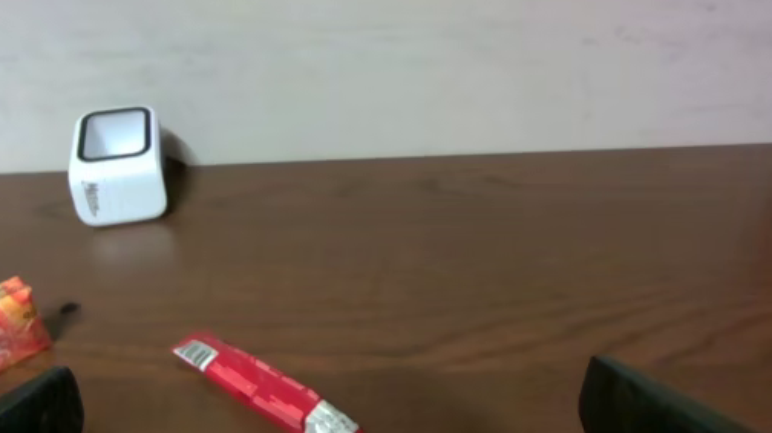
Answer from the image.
[INFO] the white barcode scanner at pixel column 117, row 152 physical width: 8.7 cm
[INFO] distance from camera to the red stick packet at pixel column 262, row 387: 28.8 cm
[INFO] the white barcode scanner at pixel column 117, row 152 depth estimate: 49.8 cm
